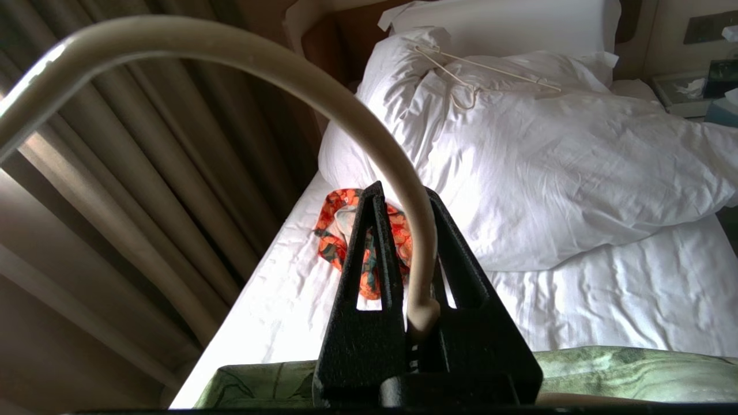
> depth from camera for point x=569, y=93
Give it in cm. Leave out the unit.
93.2
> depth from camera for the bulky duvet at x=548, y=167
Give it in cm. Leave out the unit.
81.0
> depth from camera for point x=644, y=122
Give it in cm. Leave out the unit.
83.7
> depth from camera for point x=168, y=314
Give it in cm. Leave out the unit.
163.7
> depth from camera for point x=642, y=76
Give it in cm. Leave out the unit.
142.0
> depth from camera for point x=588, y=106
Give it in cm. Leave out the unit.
86.1
